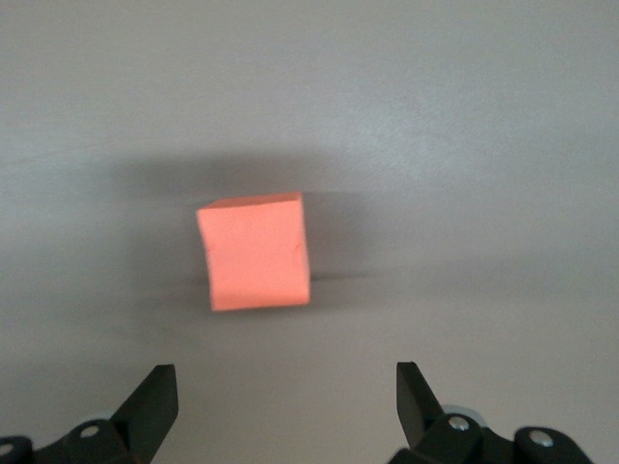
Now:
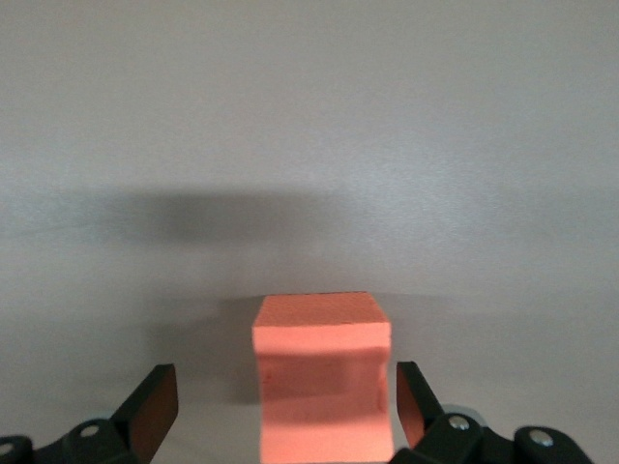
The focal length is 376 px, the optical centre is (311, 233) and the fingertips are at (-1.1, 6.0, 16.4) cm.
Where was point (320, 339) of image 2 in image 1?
[248, 215]
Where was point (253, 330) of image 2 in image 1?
[198, 212]
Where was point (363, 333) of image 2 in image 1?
[280, 209]
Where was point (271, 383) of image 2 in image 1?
[216, 252]
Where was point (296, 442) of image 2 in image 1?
[237, 293]
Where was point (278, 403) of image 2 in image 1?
[222, 266]
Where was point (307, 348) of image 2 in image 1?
[238, 224]
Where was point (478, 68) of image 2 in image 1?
out of view
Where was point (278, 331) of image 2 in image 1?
[216, 212]
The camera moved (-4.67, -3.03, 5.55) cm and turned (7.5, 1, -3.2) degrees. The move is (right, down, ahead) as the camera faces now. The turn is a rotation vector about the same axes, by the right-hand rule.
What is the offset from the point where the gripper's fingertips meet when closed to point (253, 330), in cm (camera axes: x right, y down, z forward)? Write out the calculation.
Same point in image 1: (198, 212)
Lens distortion: small
With the camera's turn undone = (198, 212) rotated by (-7.5, -1, 3.2) degrees = (191, 255)
Shift in y = 255 - 330 = -75 px
Pixels from centre = 255 - 233 = 22 px
Depth = (focal length * move down - pixels from centre * move ahead) / shift = (376 * (-3.03) - 22 * 5.55) / (-75) = (-1139.28 - 122.1) / (-75) = -1261.38 / (-75) = 16.8 cm
Right of the camera = (x - centre x) * depth / focal length = (253 - 311) * 16.8 / 376 = -2.6 cm
Down from the camera = (y - centre y) * depth / focal length = (330 - 233) * 16.8 / 376 = 4.3 cm
From the fingertips = (right, down, depth) - fingertips = (-2.6, 4.3, 16.8) - (-1.1, 6.0, 16.4) = (-1.5, -1.7, 0.4) cm
If I closed now, would that point be between the fingertips? maybe
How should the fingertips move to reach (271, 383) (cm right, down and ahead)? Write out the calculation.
Same point in image 1: (216, 252)
Lens distortion: small
With the camera's turn undone = (216, 252) rotated by (-7.5, -1, 3.2) degrees = (205, 296)
Shift in y = 296 - 383 = -87 px
Pixels from centre = 296 - 233 = 63 px
Depth = (focal length * move down - pixels from centre * move ahead) / shift = (376 * (-3.03) - 63 * 5.55) / (-87) = (-1139.28 - 349.65) / (-87) = -1488.93 / (-87) = 17.1 cm
Right of the camera = (x - centre x) * depth / focal length = (271 - 311) * 17.1 / 376 = -1.8 cm
Down from the camera = (y - centre y) * depth / focal length = (383 - 233) * 17.1 / 376 = 6.8 cm
From the fingertips = (right, down, depth) - fingertips = (-1.8, 6.8, 17.1) - (-1.1, 6.0, 16.4) = (-0.7, 0.8, 0.7) cm
If I closed now, would that point be between the fingertips? maybe
